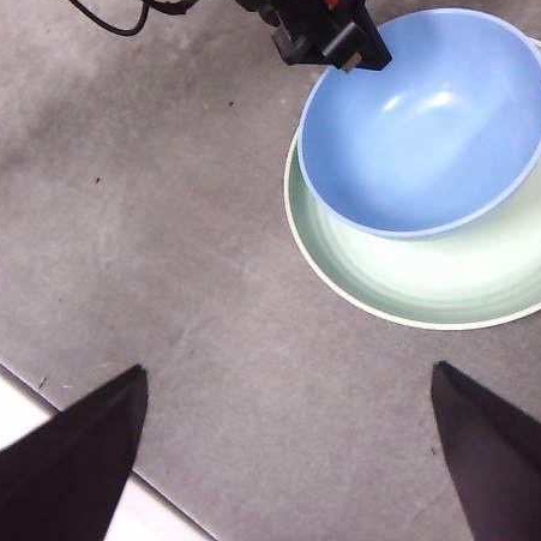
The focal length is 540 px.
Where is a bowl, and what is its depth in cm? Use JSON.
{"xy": [424, 121], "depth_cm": 34.9}
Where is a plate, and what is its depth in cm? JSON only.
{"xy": [496, 283], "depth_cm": 31.6}
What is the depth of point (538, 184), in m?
0.331
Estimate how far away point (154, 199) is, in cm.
40.8
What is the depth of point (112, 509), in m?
0.105
